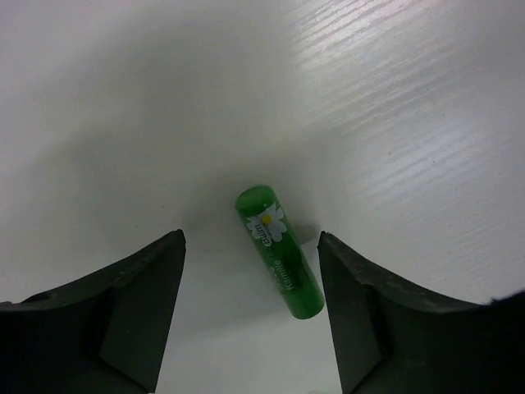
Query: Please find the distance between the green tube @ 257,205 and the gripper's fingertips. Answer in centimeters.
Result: 2.1cm
